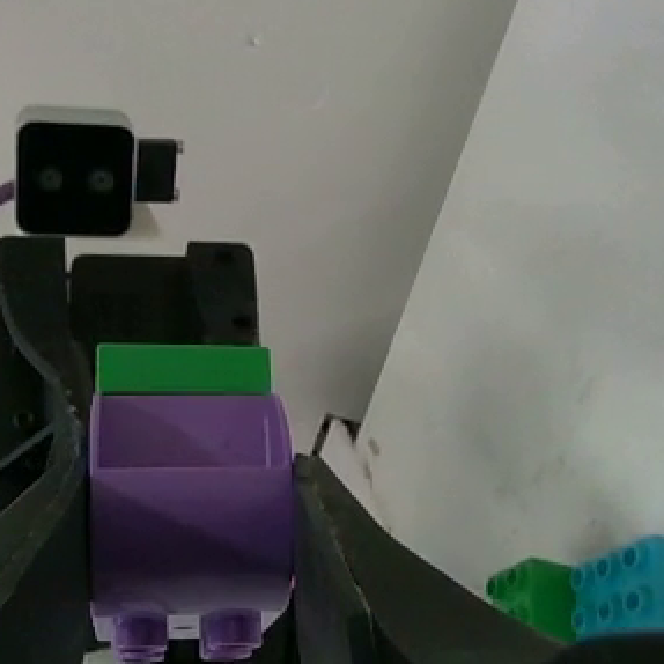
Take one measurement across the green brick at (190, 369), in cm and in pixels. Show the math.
True size ≈ 3.0 cm
Edge pixels: (98, 369), (269, 369)
Size in pixels = 269 − 98 = 171 px
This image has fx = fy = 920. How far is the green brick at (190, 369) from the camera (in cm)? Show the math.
Depth = focal length × true size ÷ size in pixels = 920 × 3.0 ÷ 171 = 16.1 cm
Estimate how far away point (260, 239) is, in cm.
75.0
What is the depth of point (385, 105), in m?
0.723
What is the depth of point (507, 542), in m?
0.455
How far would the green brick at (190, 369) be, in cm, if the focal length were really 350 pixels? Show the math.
Depth = focal length × true size ÷ size in pixels = 350 × 3.0 ÷ 171 = 6.1 cm
